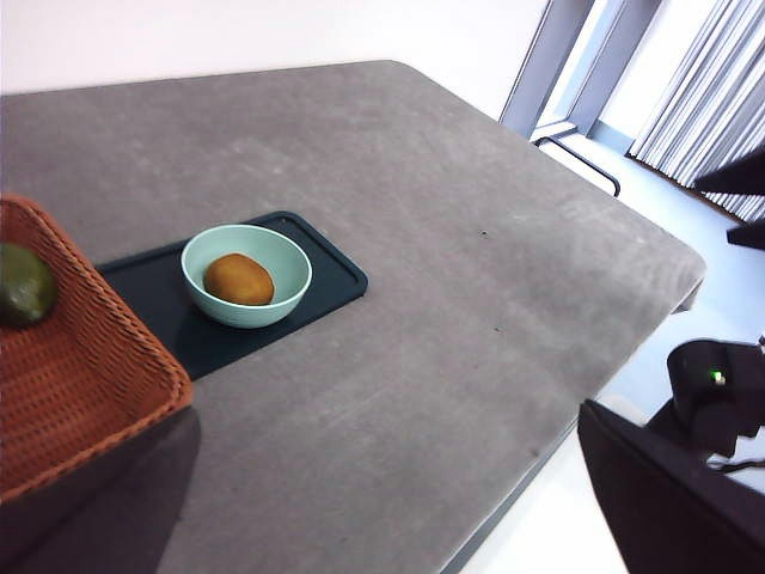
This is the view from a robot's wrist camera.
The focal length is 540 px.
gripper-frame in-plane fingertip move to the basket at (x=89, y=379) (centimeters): 24.4 left, then 15.2 down
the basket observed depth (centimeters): 43.9
